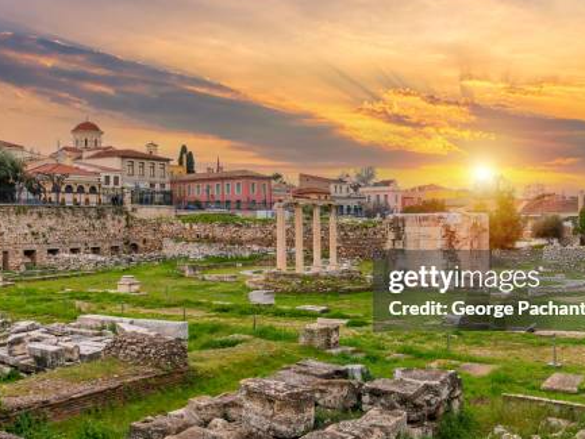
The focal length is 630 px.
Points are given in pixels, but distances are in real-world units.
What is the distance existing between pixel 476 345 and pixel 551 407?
21.8 feet

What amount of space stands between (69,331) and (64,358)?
3.44 m

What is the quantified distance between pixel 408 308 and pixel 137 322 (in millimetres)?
11134

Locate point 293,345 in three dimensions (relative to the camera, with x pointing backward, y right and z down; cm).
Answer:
(-1533, 3, 305)

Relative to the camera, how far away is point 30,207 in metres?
44.9

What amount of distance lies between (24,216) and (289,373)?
3895cm

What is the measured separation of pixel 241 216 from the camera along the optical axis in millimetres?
53472

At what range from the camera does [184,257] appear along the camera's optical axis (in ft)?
153

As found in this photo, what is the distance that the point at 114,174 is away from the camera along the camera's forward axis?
76768 mm

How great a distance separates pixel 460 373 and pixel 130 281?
18392mm

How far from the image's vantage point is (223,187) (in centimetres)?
7575

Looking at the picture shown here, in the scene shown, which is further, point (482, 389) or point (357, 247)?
point (357, 247)

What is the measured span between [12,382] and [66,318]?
8663 millimetres

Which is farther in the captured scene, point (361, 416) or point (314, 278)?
point (314, 278)

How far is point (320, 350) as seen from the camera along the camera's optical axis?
48.5 feet

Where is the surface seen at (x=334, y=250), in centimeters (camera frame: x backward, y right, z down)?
(-3593, 240, 178)

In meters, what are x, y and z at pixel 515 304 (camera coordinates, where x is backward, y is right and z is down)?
(-23.52, 8.35, 3.19)

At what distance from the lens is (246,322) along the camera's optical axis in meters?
19.7

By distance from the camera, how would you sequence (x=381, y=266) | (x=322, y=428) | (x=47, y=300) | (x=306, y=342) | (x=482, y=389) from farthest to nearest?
(x=381, y=266) → (x=47, y=300) → (x=306, y=342) → (x=482, y=389) → (x=322, y=428)

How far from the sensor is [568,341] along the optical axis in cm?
1679

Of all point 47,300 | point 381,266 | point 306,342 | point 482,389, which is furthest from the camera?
point 381,266

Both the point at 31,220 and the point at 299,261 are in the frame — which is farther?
the point at 31,220

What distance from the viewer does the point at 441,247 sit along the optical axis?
37.5 metres
